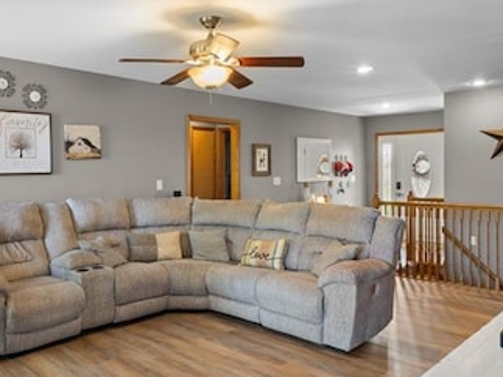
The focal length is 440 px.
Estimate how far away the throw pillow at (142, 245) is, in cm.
454.3
